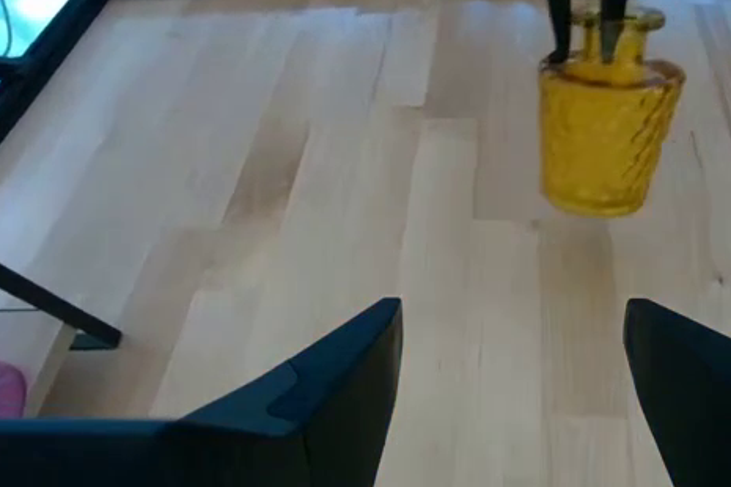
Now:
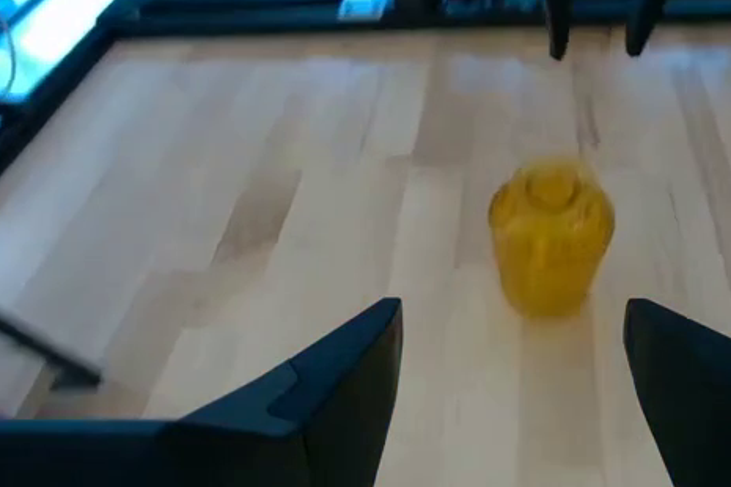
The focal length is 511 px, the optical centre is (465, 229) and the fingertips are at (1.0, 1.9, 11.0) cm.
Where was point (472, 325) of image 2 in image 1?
[492, 278]
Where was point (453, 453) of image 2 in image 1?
[474, 402]
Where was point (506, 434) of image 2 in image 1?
[528, 383]
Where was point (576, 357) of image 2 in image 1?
[599, 307]
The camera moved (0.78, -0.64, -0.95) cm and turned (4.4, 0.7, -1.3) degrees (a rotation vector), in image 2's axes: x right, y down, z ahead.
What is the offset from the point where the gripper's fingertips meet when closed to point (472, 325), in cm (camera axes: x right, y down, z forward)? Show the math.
In image 1: (492, 278)
Lens distortion: small
With the camera's turn undone = (492, 278) rotated by (-4.4, -0.7, 1.3) degrees = (484, 318)
Parallax in x = 484 - 472 = 12 px
Pixels from centre = 484 - 465 = 19 px
Depth = (focal length * move right - pixels from centre * move ahead) / parallax = (511 * 0.78 - 19 * (-0.95)) / 12 = (398.58 - (-18.05)) / 12 = 416.63 / 12 = 34.7 cm
Right of the camera = (x - centre x) * depth / focal length = (472 - 465) * 34.7 / 511 = 0.5 cm
Down from the camera = (y - centre y) * depth / focal length = (325 - 229) * 34.7 / 511 = 6.5 cm
Offset = (right, down, depth) - fingertips = (0.5, 6.5, 34.7) - (1.0, 1.9, 11.0) = (-0.5, 4.6, 23.7) cm
Between the fingers? no
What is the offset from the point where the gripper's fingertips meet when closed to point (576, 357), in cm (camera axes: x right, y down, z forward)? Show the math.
In image 1: (599, 307)
Lens distortion: small
With the camera's turn undone = (599, 307) rotated by (-4.4, -0.7, 1.3) degrees = (592, 350)
Parallax in x = 592 - 576 = 16 px
Pixels from centre = 592 - 465 = 127 px
Depth = (focal length * move right - pixels from centre * move ahead) / parallax = (511 * 0.78 - 127 * (-0.95)) / 16 = (398.58 - (-120.65)) / 16 = 519.23 / 16 = 32.5 cm
Right of the camera = (x - centre x) * depth / focal length = (576 - 465) * 32.5 / 511 = 7.1 cm
Down from the camera = (y - centre y) * depth / focal length = (357 - 229) * 32.5 / 511 = 8.1 cm
Offset = (right, down, depth) - fingertips = (7.1, 8.1, 32.5) - (1.0, 1.9, 11.0) = (6.1, 6.2, 21.5) cm
Between the fingers? no
